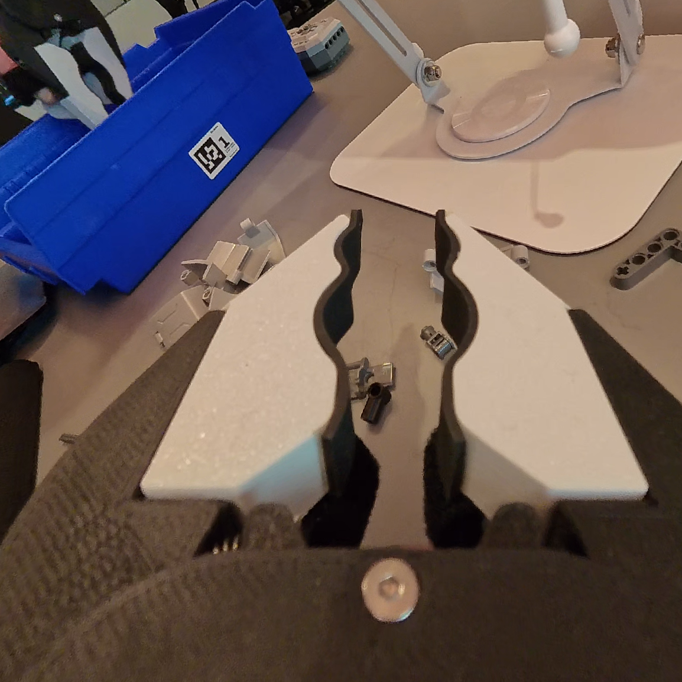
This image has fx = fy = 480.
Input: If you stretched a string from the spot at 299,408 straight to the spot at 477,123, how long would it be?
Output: Approximately 25.1 centimeters
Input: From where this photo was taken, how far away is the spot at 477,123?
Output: Approximately 26.4 centimeters
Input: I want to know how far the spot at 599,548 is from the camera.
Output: Approximately 5.9 centimeters
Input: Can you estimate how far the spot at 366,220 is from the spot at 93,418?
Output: Approximately 20.4 centimeters
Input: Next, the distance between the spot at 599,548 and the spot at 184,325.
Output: Approximately 27.7 centimeters
